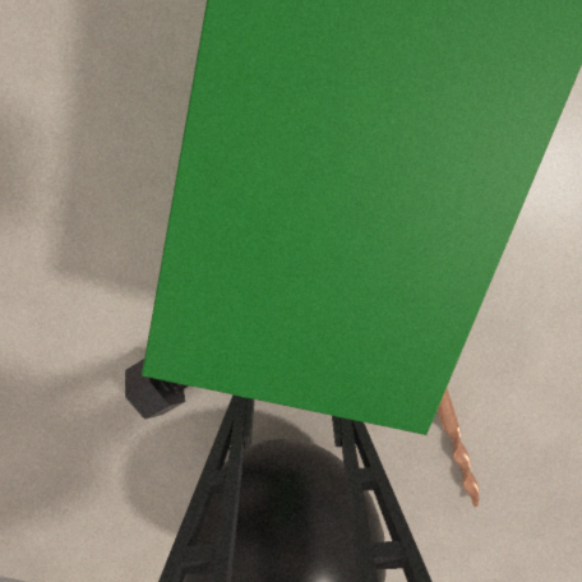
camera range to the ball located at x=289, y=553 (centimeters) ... 10.3
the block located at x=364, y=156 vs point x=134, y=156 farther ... point x=134, y=156
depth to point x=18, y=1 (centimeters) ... 11.4
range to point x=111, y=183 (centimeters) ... 12.9
